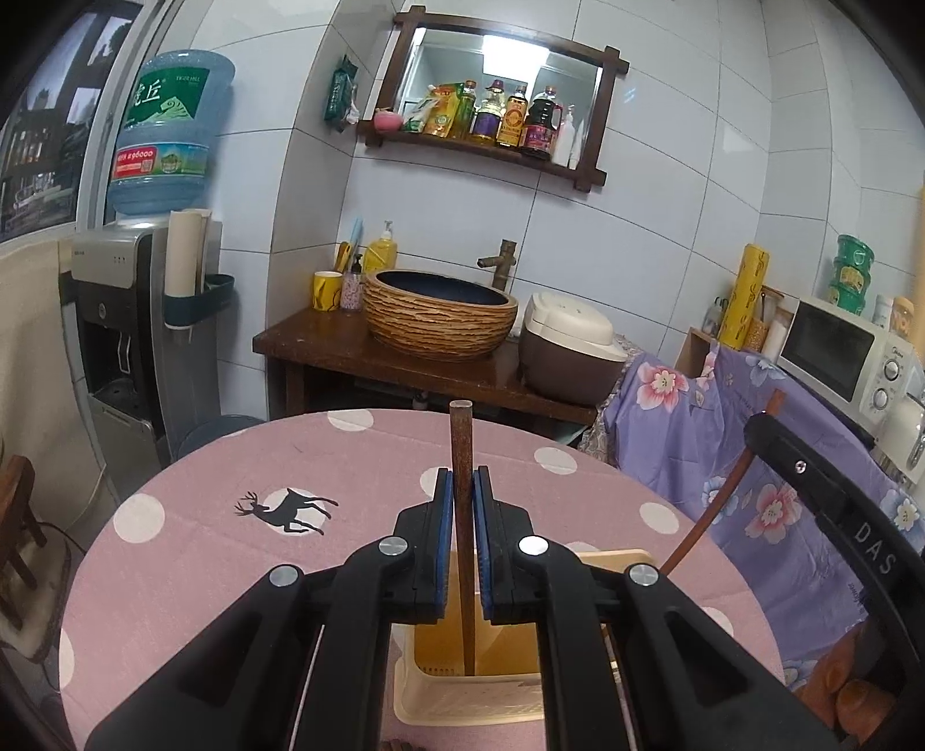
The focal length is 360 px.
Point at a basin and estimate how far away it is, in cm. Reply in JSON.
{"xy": [435, 316], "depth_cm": 69.9}
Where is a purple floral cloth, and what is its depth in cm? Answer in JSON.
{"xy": [676, 428], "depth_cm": 69.7}
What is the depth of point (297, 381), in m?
0.757
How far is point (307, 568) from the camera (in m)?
0.272
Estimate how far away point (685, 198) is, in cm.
91.4
